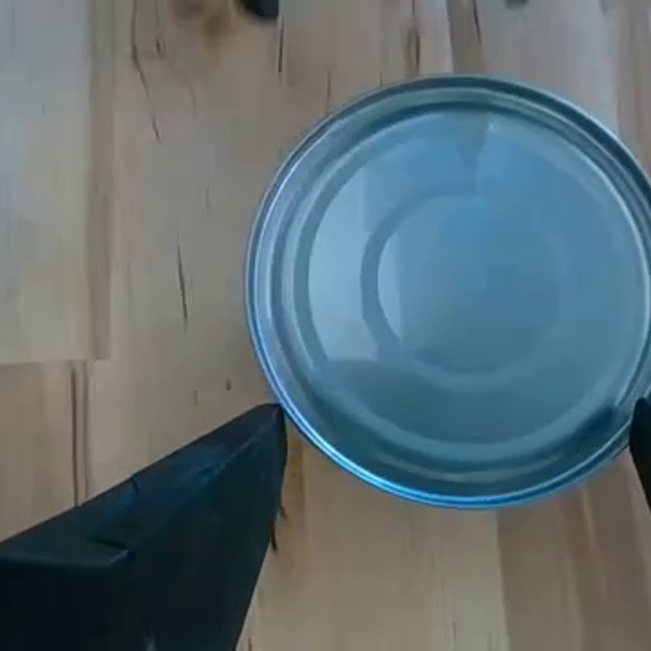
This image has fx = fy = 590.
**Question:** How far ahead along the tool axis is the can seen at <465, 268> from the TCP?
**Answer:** Still 1.8 cm.

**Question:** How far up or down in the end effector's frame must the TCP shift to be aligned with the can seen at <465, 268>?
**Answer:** It's 2.5 cm up.

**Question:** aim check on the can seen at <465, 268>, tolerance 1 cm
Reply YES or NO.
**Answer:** NO

